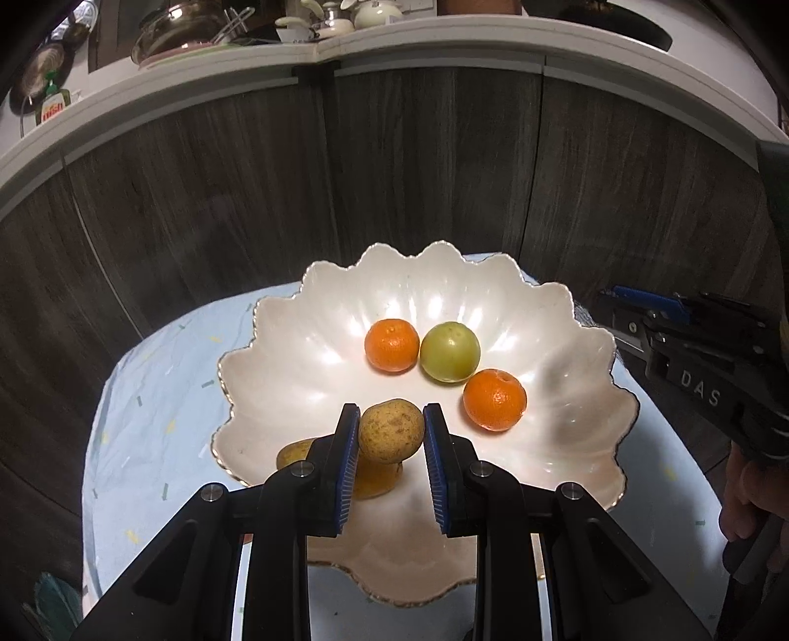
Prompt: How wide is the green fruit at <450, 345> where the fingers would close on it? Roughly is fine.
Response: roughly 46 millimetres

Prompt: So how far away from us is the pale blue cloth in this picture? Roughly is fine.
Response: roughly 231 millimetres

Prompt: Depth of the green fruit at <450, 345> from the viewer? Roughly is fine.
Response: roughly 221 millimetres

